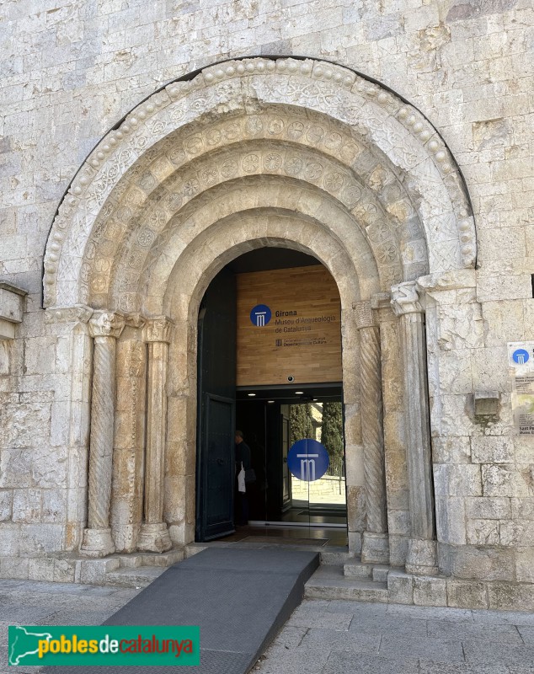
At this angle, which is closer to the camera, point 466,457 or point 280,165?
point 466,457

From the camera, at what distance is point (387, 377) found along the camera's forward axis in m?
5.57

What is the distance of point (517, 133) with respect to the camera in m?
5.11

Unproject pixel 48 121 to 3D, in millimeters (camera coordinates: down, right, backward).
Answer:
(-2477, -2516, -6750)

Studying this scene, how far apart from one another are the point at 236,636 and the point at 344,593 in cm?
140

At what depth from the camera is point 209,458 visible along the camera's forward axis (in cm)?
700

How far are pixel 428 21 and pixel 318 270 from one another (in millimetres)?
3935

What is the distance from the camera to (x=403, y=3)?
563 centimetres

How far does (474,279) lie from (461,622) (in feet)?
8.81

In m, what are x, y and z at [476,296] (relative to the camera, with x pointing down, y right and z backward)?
(-0.35, 1.77, -4.96)

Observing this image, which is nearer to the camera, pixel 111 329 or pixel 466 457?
pixel 466 457

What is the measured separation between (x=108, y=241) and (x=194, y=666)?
14.5 ft

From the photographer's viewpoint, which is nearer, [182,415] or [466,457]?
[466,457]

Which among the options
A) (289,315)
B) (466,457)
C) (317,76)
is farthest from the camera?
(289,315)

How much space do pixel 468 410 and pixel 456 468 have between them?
1.60ft

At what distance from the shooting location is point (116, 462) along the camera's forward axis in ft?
20.6

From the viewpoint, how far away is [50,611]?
15.7ft

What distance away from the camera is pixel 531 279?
4.86m

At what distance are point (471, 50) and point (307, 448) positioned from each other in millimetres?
5903

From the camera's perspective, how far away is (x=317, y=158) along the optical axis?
6.13m

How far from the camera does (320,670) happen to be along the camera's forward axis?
139 inches

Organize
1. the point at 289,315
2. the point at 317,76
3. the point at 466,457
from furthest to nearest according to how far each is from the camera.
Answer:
the point at 289,315, the point at 317,76, the point at 466,457

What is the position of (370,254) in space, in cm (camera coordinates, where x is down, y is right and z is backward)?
(-85, 106, -603)
